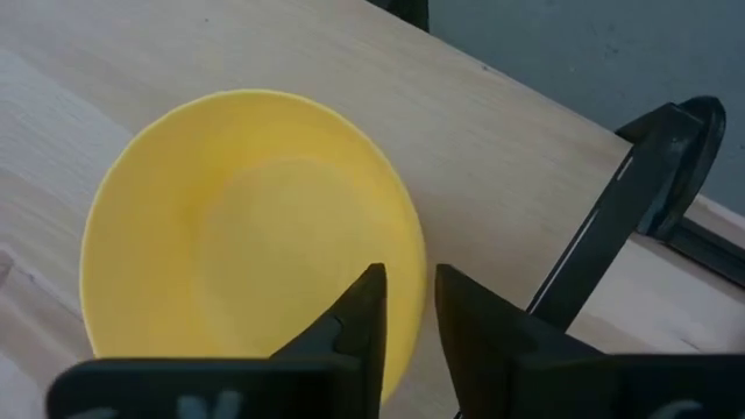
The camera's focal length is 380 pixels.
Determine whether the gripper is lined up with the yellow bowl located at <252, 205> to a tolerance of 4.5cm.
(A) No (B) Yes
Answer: (A)
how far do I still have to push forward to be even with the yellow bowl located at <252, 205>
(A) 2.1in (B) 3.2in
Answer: (A)
